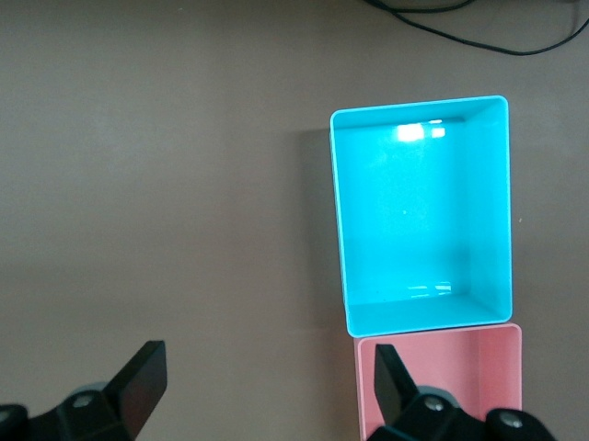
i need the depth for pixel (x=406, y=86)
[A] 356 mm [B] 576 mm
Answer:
B
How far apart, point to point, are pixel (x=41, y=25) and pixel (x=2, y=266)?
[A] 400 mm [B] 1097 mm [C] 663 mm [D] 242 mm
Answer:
A
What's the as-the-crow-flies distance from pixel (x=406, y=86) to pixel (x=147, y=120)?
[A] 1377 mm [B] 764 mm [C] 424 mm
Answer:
C
